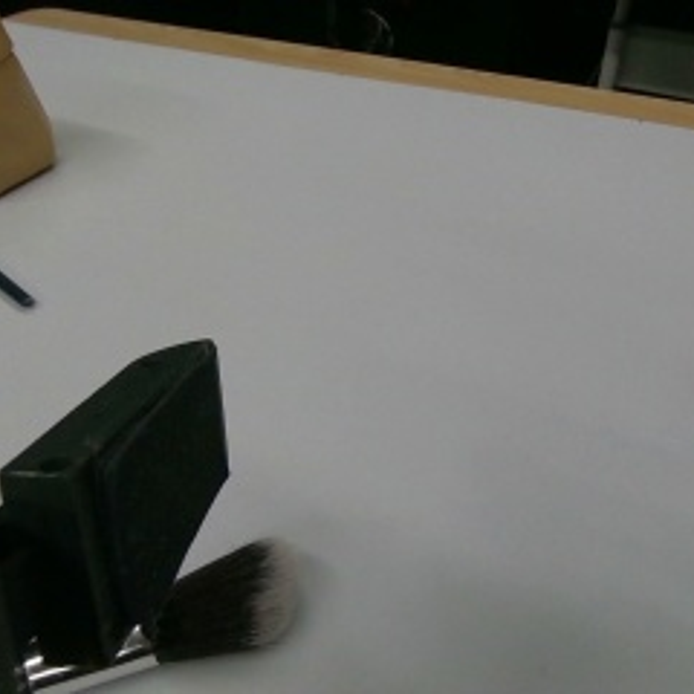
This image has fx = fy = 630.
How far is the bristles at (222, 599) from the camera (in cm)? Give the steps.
Real size ≈ 2.1 cm
Edges: (213, 561), (235, 650)
Size in the image = √((235 − 213)² + (650 − 561)²) = 92 px
Distance = focal length × real size ÷ size in the image = 630 × 2.1 ÷ 92 = 14.4 cm
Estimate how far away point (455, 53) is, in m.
1.755
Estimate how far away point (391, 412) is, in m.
0.208
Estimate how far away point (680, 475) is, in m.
0.190
